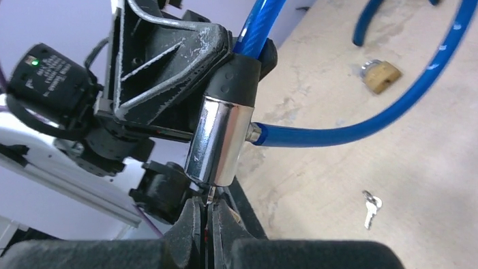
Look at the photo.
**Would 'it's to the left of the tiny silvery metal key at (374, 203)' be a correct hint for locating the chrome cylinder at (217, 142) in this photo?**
yes

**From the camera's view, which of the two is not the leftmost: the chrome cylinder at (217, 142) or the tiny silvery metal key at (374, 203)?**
the tiny silvery metal key

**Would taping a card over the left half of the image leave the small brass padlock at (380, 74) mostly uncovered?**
yes

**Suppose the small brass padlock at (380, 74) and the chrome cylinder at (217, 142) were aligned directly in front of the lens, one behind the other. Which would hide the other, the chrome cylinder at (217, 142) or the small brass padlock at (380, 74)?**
the chrome cylinder

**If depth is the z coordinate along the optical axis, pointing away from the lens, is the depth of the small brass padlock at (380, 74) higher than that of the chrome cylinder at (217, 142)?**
yes

